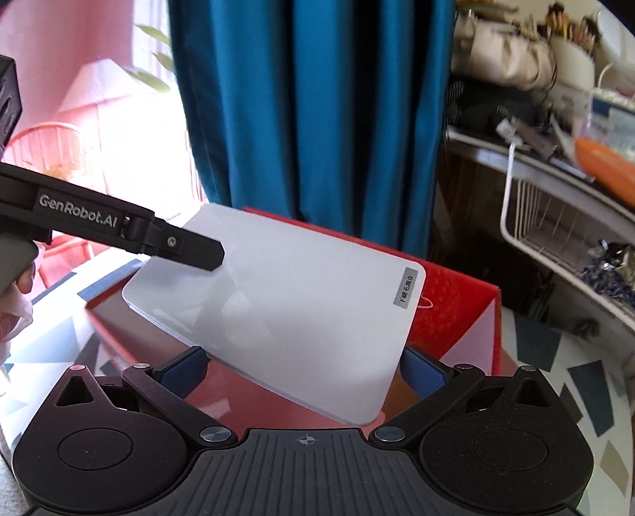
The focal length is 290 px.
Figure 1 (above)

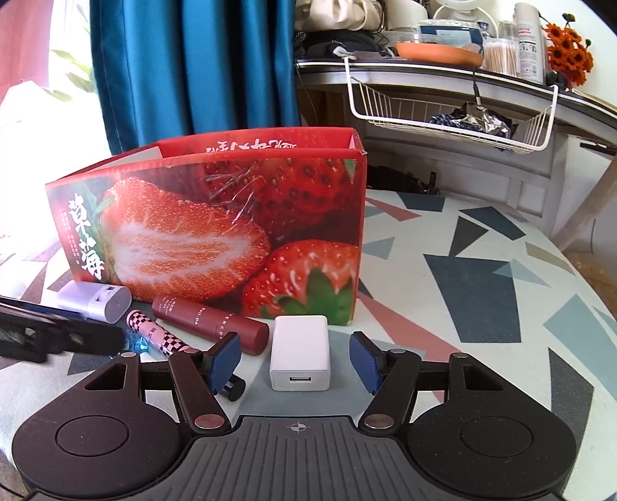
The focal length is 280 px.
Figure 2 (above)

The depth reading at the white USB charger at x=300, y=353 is 17 cm.
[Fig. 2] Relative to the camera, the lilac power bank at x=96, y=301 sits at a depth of 21 cm.
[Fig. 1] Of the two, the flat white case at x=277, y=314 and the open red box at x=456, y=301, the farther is the open red box.
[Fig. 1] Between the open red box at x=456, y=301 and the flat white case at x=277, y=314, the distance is 20 cm.
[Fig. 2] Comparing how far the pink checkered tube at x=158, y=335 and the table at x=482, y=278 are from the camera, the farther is the table.
